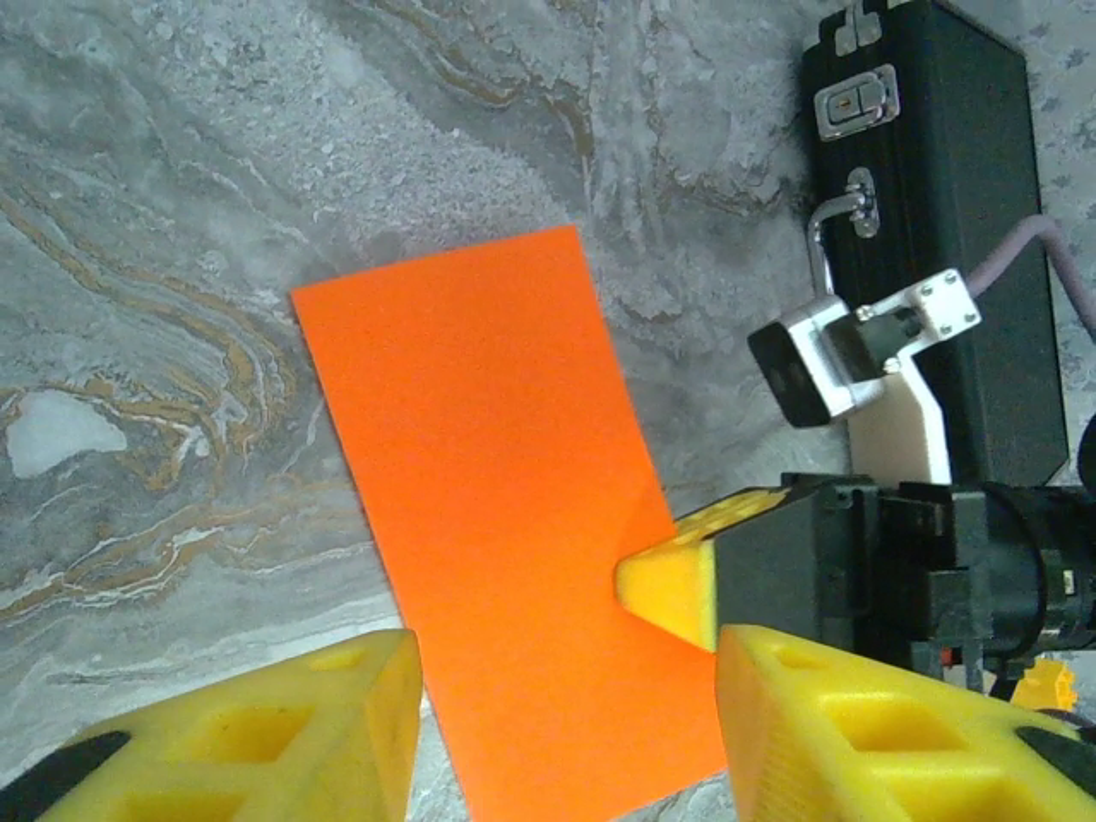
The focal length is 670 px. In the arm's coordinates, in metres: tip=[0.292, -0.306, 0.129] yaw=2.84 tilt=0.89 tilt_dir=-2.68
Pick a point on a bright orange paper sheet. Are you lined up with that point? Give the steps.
Bright orange paper sheet: pixel (470, 372)
Spot straight below the gripper: (280, 581)
Error right in the picture ≈ 0.052 m
Error up in the picture ≈ 0.061 m
Picture right, in the arm's axes = (cos(yaw), sin(yaw)) = (cos(2.84), sin(2.84)) = (-0.955, 0.297)
Picture up, in the arm's axes = (-sin(yaw), cos(yaw)) = (-0.297, -0.955)
Move = error right × picture right + error up × picture up = 0.052 × (-0.955, 0.297) + 0.061 × (-0.297, -0.955) = (-0.068, -0.043) m
Goal = tip + move = (0.292, -0.306) + (-0.068, -0.043) = (0.224, -0.349) m
Length of the move = √((-0.068)² + (-0.043)²) = 0.080 m
Lined up (within 0.02 m)? 0.080 ≥ 0.02, so no
